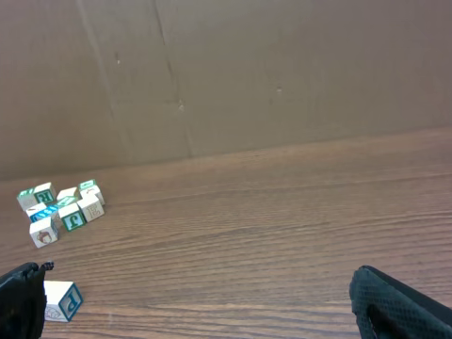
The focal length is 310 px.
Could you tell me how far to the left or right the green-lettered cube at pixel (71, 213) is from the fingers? To line the gripper up with the green-lettered cube at pixel (71, 213), it needs to move 8.4 inches left.
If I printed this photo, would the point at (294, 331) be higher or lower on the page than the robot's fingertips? In the photo, the point at (294, 331) appears lower than the robot's fingertips.
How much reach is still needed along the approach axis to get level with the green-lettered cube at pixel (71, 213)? Depth-wise, along the approach, the green-lettered cube at pixel (71, 213) lies in front of the fingers by 13.2 inches.
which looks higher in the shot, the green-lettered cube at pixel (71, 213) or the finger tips The green-lettered cube at pixel (71, 213) is higher in the shot.
